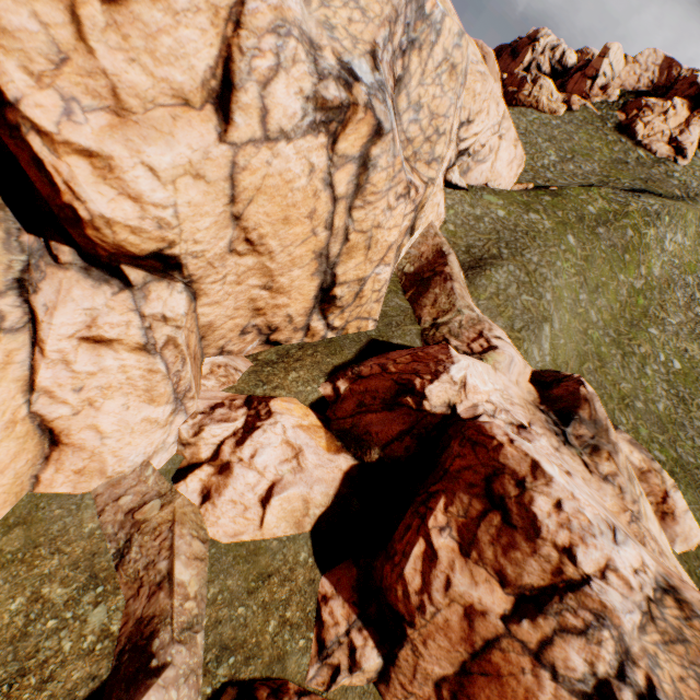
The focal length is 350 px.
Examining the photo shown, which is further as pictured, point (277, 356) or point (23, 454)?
point (277, 356)

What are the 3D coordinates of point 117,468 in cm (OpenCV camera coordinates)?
(-791, 404, 1191)

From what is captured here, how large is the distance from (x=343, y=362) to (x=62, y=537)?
12753 mm

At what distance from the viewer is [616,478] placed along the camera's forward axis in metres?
17.2

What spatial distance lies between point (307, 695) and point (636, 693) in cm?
867

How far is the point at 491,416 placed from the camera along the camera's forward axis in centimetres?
1653

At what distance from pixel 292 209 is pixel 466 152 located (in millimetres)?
23905

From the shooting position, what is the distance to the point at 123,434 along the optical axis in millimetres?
11805

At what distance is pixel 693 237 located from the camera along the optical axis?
1684 inches

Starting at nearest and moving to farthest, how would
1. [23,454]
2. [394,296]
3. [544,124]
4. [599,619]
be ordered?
[599,619], [23,454], [394,296], [544,124]

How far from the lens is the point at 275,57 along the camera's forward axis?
31.1ft

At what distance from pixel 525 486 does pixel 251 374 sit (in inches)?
477

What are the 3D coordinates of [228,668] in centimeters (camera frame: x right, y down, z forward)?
(-349, 912, 1001)

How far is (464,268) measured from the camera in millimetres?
26219

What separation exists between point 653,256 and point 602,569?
38.9 m

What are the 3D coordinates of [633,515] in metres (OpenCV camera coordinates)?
(13.00, 7.59, 16.03)

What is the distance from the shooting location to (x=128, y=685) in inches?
351

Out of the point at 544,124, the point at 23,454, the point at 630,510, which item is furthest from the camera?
the point at 544,124

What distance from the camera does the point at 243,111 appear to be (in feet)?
31.7

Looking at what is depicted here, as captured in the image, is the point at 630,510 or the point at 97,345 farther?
the point at 630,510

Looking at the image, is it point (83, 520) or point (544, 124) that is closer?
point (83, 520)

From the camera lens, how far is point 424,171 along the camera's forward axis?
16.2 metres

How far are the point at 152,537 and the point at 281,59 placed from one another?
14.6 meters
